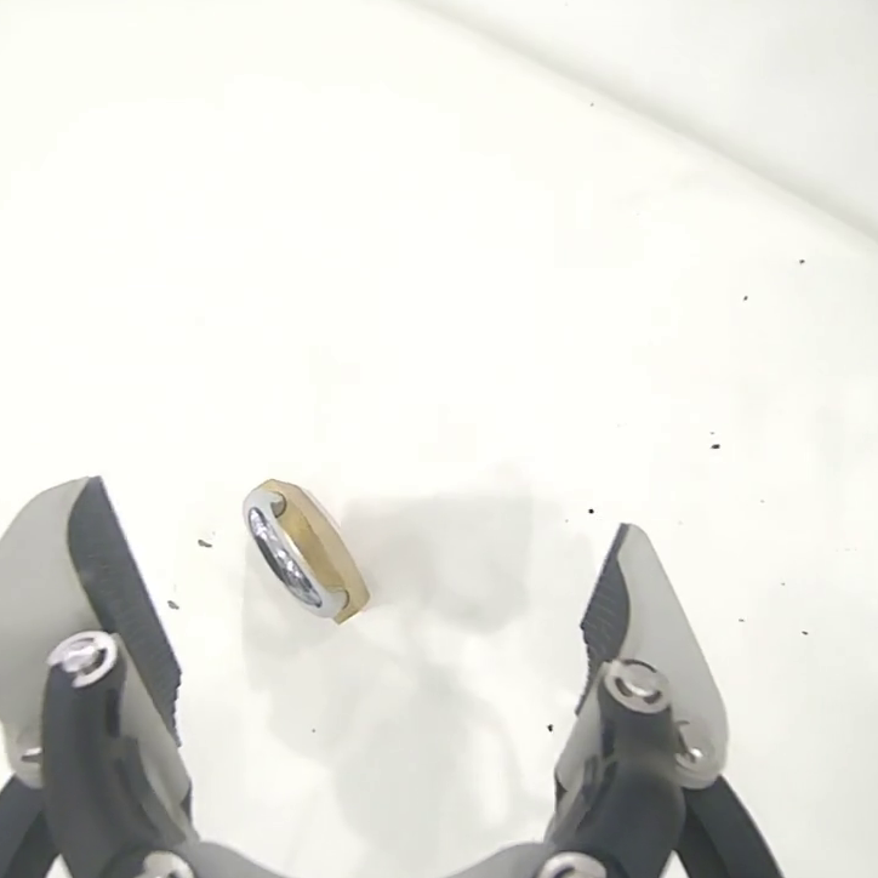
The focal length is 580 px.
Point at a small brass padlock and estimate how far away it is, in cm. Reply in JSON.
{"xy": [306, 548], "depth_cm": 16.2}
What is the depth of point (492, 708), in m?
0.190
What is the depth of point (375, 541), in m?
0.192
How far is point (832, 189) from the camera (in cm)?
17.6
